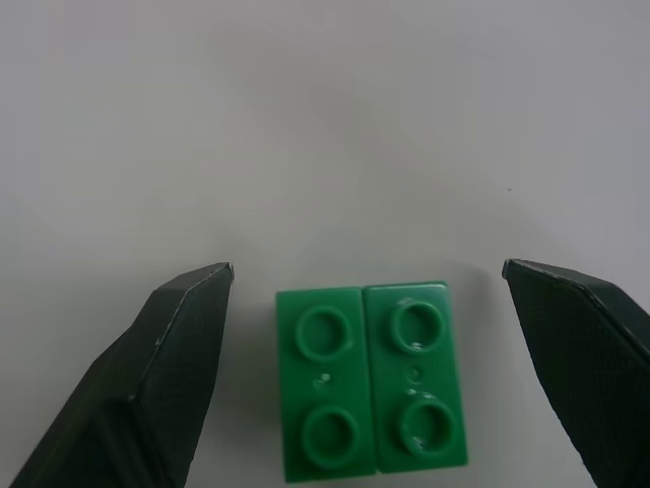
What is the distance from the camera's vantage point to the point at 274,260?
0.363 ft

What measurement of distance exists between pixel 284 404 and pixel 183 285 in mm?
30

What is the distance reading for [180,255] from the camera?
0.365 ft

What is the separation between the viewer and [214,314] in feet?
0.286

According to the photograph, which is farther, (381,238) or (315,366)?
(381,238)

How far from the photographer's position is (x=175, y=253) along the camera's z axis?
11.2cm

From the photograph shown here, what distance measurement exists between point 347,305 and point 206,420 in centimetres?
4.2

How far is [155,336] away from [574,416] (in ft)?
0.246

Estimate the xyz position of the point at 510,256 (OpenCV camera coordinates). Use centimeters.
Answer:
(5.3, 0.3, 11.3)

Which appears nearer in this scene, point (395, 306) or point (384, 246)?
point (395, 306)

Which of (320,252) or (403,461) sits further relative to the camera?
(320,252)

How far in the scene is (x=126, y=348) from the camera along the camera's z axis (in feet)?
0.202

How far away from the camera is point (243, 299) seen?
108 mm

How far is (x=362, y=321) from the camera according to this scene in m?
0.079

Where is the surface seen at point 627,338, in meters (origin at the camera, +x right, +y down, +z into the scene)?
(0.047, 0.014, 0.062)

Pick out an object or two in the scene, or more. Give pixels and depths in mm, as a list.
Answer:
- green cube (370, 378): 78 mm

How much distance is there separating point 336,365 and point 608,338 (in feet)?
0.152

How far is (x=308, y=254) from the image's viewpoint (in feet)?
0.367
